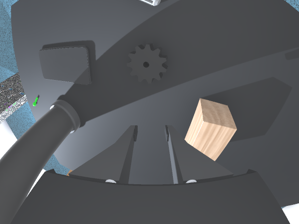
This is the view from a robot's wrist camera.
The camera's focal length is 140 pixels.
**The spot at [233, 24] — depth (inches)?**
4.7 in, roughly.

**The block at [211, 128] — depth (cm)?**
Somewhere near 14.8 cm.

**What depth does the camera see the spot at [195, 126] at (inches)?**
It's 7.2 in away.

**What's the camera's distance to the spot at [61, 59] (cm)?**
19.7 cm from the camera.

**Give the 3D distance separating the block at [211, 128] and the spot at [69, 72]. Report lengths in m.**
0.243 m

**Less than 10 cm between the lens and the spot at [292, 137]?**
no

